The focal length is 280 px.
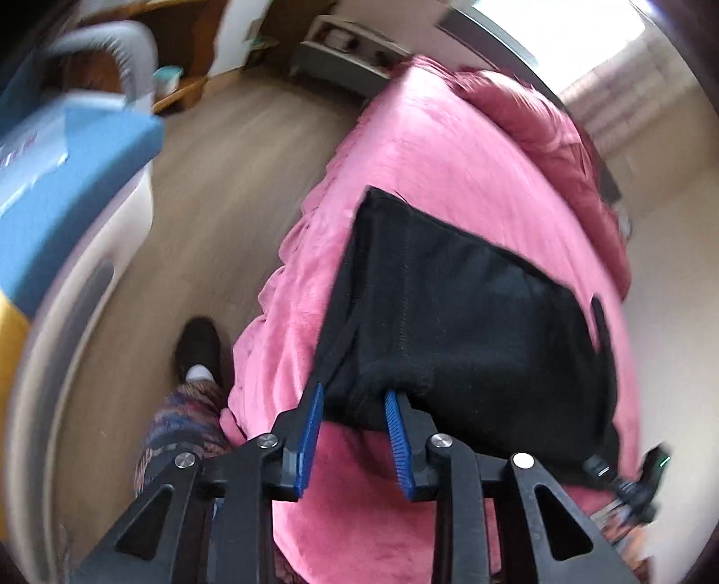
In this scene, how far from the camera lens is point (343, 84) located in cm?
106.6

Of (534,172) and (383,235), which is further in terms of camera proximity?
(534,172)

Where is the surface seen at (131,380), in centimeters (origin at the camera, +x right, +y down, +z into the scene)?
(-46.6, 14.1, 43.2)

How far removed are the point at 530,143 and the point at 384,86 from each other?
0.768 metres

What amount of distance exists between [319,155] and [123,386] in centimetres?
96.6

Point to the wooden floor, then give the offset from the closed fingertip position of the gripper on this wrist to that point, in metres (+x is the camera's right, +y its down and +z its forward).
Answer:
(216,189), offset (-0.394, -0.394, 0.542)

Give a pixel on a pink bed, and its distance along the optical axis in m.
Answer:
(427,148), 0.352 m

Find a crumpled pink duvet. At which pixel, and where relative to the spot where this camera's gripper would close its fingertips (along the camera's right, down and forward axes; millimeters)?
(553, 130), offset (831, -790, 589)

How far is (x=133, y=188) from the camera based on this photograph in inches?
12.99

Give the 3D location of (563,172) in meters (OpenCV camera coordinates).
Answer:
(0.888, -0.592, 0.792)

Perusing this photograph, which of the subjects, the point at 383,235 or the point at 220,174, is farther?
the point at 220,174

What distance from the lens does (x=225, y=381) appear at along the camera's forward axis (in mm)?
540

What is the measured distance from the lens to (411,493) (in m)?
0.064

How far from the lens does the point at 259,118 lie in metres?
0.859

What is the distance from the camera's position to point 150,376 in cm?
45.8

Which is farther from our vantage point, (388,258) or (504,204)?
(504,204)

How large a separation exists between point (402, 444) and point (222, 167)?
902 mm

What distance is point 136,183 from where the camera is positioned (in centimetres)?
33.4

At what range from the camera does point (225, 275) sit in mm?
613

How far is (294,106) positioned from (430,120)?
0.910 m
